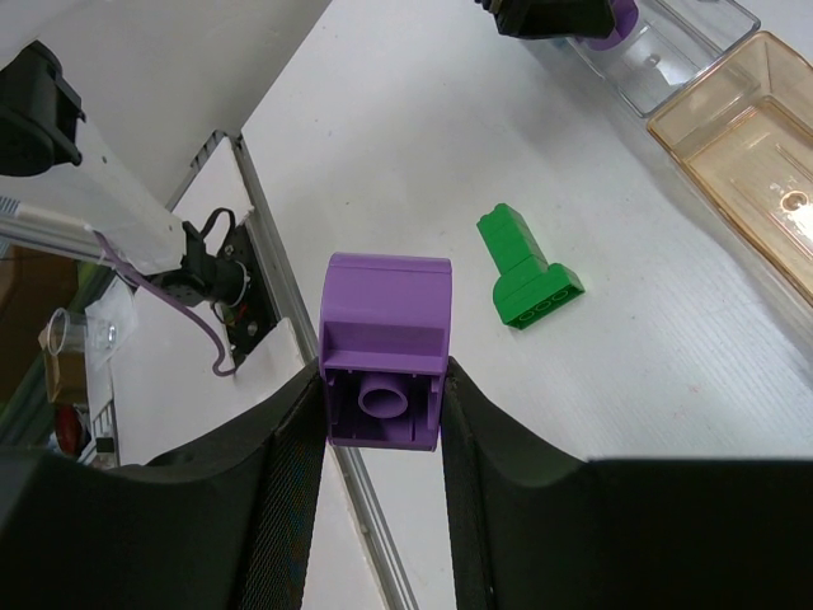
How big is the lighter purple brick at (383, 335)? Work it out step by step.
Actual span ~ 5.4 cm
Edge pixels: (377, 448), (389, 255)
Apparent span = sqrt((389 - 377)**2 + (448 - 255)**2) = 193 px
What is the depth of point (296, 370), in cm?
60.3
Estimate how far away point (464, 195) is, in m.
0.497
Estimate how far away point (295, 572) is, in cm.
10.0
